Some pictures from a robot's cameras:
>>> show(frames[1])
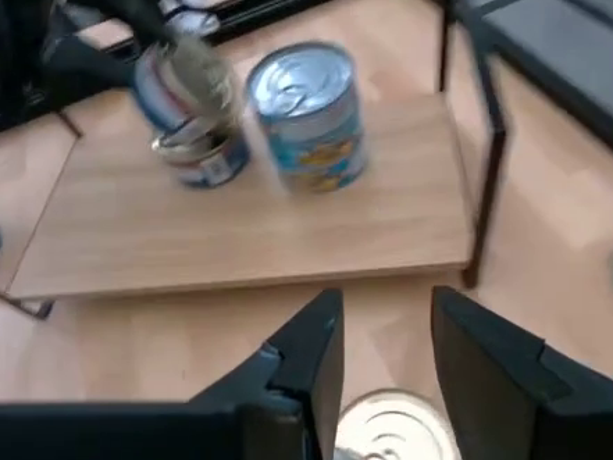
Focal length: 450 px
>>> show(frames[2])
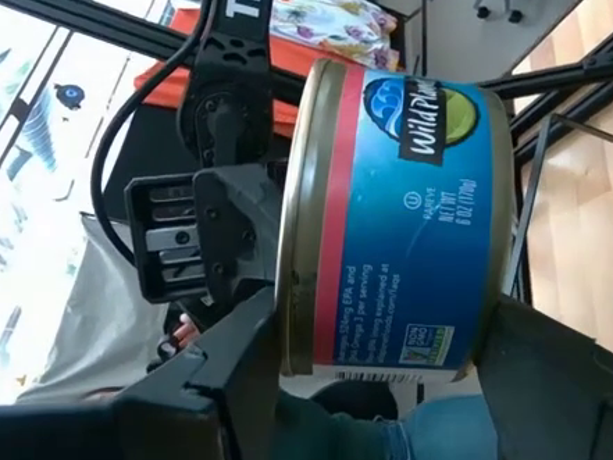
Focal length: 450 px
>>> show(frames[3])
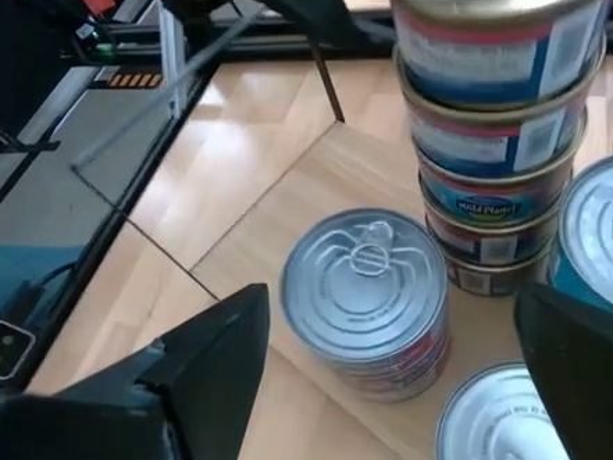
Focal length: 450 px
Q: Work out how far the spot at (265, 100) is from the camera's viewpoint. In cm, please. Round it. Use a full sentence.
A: The range from the camera to the spot at (265, 100) is 57 centimeters.
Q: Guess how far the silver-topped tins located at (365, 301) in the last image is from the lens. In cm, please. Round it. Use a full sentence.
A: The picture puts the silver-topped tins located at (365, 301) in the last image at a depth of 22 centimeters.
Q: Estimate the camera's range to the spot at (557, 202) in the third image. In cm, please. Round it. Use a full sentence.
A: The estimated depth of the spot at (557, 202) in the third image from the camera is 22 centimeters.
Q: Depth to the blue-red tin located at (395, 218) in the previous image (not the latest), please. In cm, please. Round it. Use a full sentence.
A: From where the picture was taken, the blue-red tin located at (395, 218) in the previous image (not the latest) is about 9 centimeters away.
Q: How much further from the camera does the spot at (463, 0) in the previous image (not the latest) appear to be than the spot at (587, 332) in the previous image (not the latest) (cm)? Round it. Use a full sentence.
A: The extra depth of the spot at (463, 0) in the previous image (not the latest) over the spot at (587, 332) in the previous image (not the latest) is 219 centimeters.
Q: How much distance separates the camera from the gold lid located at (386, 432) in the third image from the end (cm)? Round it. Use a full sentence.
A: The distance from the camera to the gold lid located at (386, 432) in the third image from the end is 29 centimeters.
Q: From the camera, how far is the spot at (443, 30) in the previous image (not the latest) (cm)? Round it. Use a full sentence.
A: The range from the camera to the spot at (443, 30) in the previous image (not the latest) is 289 centimeters.
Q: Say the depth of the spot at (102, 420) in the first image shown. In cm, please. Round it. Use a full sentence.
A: Relative to the camera, the spot at (102, 420) in the first image shown sits at a depth of 4 centimeters.
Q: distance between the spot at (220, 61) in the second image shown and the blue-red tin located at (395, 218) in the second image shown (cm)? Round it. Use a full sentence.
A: Taking depth into account, the spot at (220, 61) in the second image shown and the blue-red tin located at (395, 218) in the second image shown are 21 centimeters apart.
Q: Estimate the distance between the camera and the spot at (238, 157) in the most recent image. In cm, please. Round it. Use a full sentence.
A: The depth of the spot at (238, 157) in the most recent image is 52 centimeters.
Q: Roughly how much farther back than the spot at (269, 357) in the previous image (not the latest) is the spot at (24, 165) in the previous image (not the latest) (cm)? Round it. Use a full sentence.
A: The front-to-back separation from the spot at (269, 357) in the previous image (not the latest) back to the spot at (24, 165) in the previous image (not the latest) is 300 centimeters.
